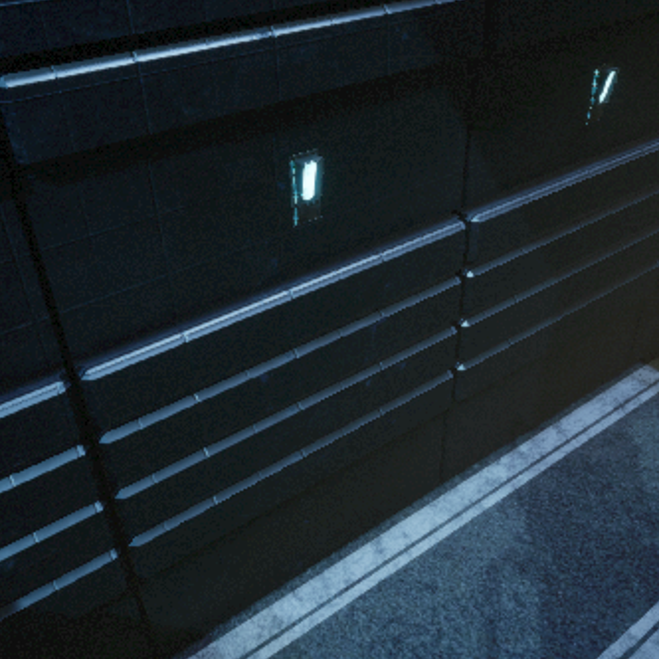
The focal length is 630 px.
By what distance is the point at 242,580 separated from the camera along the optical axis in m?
10.6

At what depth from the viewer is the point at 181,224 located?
6.80 m

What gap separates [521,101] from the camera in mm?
9248

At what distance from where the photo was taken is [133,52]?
5.49 metres

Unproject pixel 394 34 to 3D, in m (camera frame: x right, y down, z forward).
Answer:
(0.73, -3.40, 7.08)

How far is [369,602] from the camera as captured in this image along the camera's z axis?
11.2 metres

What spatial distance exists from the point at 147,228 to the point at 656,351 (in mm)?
14084

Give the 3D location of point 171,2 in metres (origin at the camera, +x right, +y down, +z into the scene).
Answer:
(-1.45, -2.98, 5.41)

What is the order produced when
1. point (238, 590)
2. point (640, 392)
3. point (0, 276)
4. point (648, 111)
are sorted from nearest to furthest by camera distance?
point (0, 276) < point (238, 590) < point (648, 111) < point (640, 392)

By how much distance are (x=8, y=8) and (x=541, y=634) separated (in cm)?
1116

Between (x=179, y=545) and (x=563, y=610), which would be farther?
(x=563, y=610)

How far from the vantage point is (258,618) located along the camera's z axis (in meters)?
10.9

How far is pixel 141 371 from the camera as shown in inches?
281

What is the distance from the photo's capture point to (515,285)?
433 inches

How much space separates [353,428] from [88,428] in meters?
4.16

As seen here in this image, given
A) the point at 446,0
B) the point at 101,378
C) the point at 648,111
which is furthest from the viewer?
the point at 648,111

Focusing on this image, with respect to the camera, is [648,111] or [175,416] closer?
[175,416]

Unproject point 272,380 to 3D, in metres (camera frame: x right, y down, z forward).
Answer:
(-0.80, 0.65, 8.51)

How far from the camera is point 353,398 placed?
32.0 ft

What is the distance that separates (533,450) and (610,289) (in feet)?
11.9

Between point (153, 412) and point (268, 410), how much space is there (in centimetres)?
169

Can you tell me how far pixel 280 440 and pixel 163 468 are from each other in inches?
68.8

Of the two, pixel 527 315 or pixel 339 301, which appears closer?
pixel 339 301
